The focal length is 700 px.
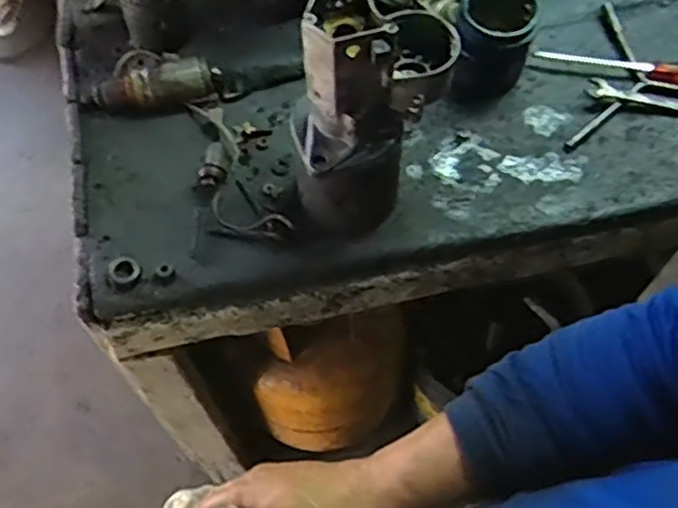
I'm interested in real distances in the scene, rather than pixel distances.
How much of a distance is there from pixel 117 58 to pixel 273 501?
0.656 meters

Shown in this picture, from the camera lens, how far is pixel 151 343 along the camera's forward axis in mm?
776

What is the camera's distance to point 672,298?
44.2cm

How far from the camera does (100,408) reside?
4.787 ft

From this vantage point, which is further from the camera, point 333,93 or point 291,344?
point 291,344

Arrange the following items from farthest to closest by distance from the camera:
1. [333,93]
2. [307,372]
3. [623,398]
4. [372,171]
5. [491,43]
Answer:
[307,372], [491,43], [372,171], [333,93], [623,398]

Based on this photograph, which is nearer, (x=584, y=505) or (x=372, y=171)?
(x=584, y=505)

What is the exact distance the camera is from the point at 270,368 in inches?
42.11

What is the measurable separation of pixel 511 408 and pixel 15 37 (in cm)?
205.8

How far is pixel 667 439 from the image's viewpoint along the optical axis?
1.380 ft

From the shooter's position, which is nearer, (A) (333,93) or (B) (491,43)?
(A) (333,93)

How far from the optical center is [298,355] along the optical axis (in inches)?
41.45

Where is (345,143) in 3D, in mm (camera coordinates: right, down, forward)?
(6, -105, 672)

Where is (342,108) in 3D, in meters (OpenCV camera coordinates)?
(0.003, -0.132, 0.638)

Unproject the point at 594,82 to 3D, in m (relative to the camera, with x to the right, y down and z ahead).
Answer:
(0.308, -0.208, 0.859)

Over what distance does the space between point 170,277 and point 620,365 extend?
1.571ft

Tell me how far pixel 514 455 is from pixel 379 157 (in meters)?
0.322

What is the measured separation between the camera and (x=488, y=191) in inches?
31.79

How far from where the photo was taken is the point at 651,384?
16.64 inches

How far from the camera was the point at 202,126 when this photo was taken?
0.842 m

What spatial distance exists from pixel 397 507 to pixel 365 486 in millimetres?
25

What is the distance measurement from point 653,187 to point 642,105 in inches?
4.21

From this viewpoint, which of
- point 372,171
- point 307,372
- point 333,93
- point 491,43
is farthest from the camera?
point 307,372
